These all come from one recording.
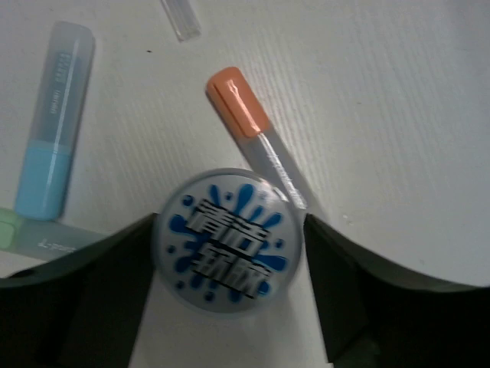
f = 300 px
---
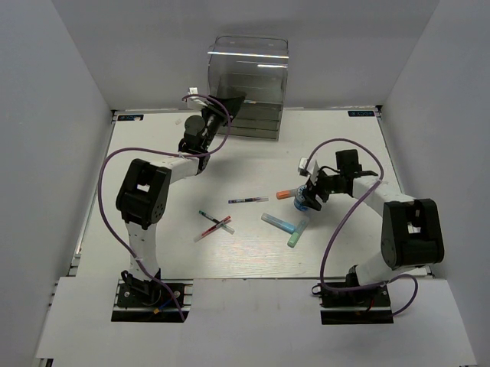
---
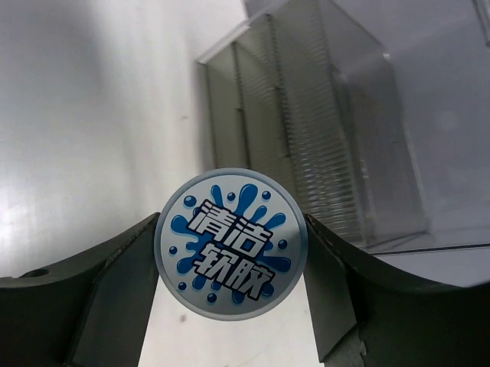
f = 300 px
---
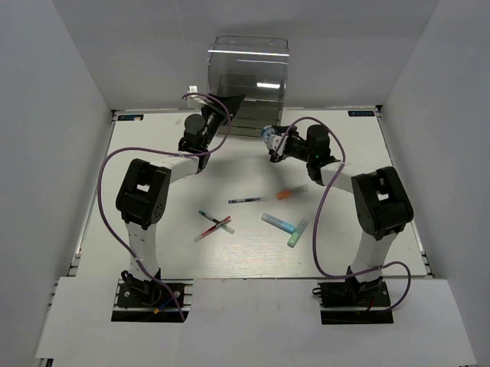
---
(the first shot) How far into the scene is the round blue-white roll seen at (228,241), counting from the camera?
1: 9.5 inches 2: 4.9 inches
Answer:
2
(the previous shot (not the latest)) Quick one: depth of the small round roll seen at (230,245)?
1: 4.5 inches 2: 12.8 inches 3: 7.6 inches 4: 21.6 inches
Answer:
1
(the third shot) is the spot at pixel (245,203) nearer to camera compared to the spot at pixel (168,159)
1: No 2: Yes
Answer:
2
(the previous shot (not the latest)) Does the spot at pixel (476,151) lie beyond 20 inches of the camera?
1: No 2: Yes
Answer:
1
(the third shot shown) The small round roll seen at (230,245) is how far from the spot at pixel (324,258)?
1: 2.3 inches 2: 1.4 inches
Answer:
2
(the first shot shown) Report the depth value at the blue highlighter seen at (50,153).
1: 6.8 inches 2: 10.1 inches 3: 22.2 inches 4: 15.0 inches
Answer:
1
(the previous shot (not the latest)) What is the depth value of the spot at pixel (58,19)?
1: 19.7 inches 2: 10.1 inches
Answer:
2
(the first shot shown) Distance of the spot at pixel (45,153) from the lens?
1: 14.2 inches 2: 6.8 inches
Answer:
2
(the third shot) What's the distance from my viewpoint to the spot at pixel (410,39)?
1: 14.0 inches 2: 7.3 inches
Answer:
1
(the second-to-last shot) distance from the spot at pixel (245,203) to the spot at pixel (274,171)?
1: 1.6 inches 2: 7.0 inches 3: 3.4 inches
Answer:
2
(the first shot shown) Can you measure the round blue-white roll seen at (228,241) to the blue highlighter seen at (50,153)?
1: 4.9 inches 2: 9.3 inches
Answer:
1
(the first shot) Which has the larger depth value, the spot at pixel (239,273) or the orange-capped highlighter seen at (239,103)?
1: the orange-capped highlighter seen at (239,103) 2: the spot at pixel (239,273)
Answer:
1
